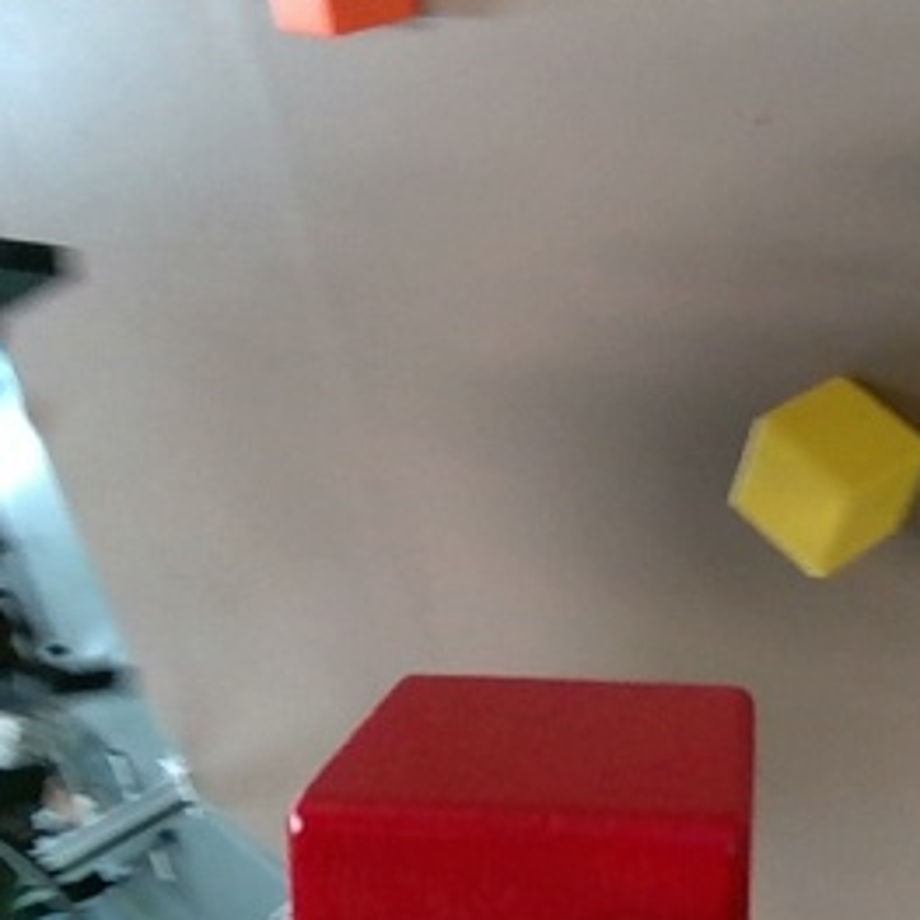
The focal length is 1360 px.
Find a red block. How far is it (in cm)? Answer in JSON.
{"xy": [519, 851], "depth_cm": 14.4}
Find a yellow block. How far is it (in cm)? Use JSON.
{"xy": [830, 477], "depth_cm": 50.0}
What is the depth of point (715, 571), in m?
0.660
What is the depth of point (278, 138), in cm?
80.5
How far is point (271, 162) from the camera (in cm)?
82.5
